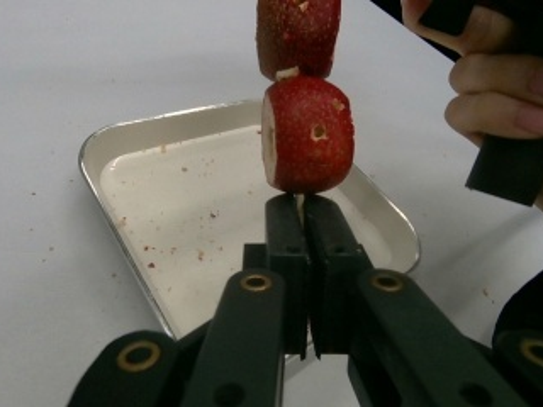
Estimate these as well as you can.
Question: What's the camera depth reading for the point at [296, 61]? A rough figure will do.
Answer: I'd estimate 96 mm.

Question: between the point at [158, 92] and the point at [263, 195] which is further from camera
Answer: The point at [158, 92].

Question: Give the 3D distance separating the point at [263, 195] and the point at [511, 256]. A rough figure will do.
Answer: I'd say 178 mm.

Question: From the camera's point of view, is the point at [2, 182] more than 100 mm away? Yes or no?
Answer: Yes.

Question: how far away is the point at [238, 21] from the camera in this shot
A rough figure will do.
Answer: The camera is 376 mm from the point at [238, 21].

